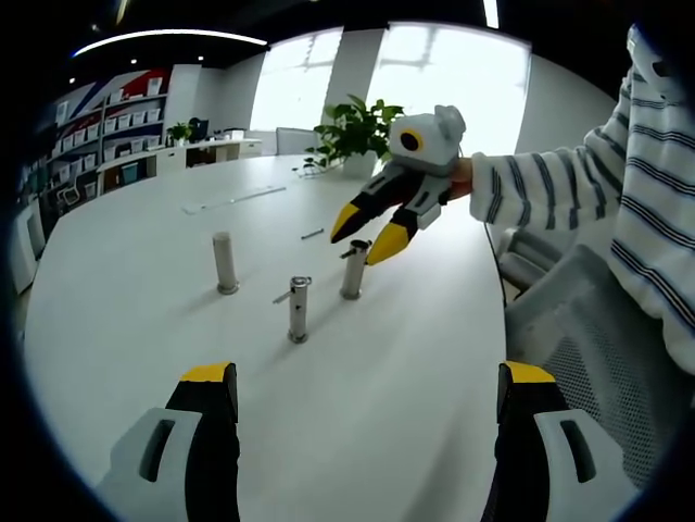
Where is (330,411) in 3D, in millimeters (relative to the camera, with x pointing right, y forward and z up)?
(-24, 145, -107)

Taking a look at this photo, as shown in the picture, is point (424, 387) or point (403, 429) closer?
point (403, 429)

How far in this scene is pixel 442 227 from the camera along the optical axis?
0.565 metres

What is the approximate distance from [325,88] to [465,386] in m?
3.473

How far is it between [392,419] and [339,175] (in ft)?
2.963

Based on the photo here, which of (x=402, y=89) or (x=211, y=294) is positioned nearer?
(x=211, y=294)

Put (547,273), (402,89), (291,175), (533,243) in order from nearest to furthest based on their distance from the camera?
(547,273) → (291,175) → (533,243) → (402,89)

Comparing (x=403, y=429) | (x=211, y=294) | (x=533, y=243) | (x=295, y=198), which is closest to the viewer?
(x=403, y=429)

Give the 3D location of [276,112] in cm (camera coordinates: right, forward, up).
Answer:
(-140.7, 295.0, 250.3)

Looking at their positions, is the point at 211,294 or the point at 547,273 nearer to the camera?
the point at 211,294

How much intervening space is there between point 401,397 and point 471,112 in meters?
2.624

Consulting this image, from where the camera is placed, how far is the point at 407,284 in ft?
1.013

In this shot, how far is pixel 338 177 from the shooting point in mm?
844

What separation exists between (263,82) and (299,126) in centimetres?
141.0

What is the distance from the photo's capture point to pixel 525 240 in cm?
129.0

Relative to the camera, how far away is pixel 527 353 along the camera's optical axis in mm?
240

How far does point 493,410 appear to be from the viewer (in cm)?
15.8

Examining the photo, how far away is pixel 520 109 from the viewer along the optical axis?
1.530m

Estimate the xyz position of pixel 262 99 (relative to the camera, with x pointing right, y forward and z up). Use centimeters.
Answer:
(-175.0, 295.1, 290.5)

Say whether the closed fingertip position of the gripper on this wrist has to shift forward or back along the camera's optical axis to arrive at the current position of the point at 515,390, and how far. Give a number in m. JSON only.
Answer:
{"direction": "back", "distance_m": 0.048}

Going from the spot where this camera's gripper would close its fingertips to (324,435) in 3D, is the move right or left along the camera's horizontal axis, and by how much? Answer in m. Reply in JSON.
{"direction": "left", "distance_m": 0.030}

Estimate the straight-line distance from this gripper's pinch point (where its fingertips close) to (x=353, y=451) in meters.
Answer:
0.069

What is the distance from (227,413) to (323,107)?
3.399 m

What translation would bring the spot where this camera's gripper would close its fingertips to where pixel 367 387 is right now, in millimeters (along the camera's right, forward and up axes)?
(0, 53, -39)

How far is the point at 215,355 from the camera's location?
15.7cm

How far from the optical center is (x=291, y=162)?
1.020 meters

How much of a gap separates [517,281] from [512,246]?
12.61 inches
